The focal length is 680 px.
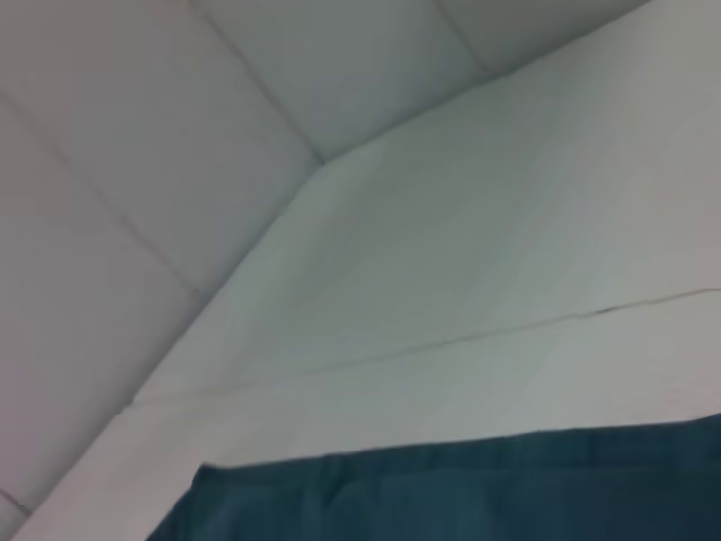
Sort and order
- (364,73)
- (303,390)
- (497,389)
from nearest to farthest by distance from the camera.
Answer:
(497,389)
(303,390)
(364,73)

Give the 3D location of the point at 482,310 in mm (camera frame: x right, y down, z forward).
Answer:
(96, 30, 562)

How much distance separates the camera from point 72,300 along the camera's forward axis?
3.292ft

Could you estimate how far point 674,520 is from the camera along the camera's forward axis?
0.308 meters

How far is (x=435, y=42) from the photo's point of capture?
1.077 meters

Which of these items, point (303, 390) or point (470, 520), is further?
point (303, 390)

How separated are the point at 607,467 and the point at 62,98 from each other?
984 mm

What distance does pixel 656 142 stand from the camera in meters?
0.599

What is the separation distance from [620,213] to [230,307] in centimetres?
62.6

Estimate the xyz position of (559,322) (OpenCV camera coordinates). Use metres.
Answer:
(0.136, 0.034, 0.484)

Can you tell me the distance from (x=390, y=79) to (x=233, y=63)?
12.51 inches

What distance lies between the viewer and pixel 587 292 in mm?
492

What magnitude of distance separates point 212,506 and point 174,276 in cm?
59.7

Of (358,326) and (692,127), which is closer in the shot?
(692,127)

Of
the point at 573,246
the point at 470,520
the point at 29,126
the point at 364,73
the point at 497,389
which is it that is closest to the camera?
the point at 470,520

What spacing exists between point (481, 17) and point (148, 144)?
56.9cm

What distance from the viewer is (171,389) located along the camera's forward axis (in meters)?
0.896

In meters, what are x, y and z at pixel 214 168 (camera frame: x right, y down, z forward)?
(-0.270, -0.188, 1.216)

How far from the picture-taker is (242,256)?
121.9cm

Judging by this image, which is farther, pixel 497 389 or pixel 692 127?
pixel 692 127

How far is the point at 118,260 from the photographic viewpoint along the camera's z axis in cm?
106.4

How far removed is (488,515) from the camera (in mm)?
381

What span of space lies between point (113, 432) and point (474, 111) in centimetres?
67.9
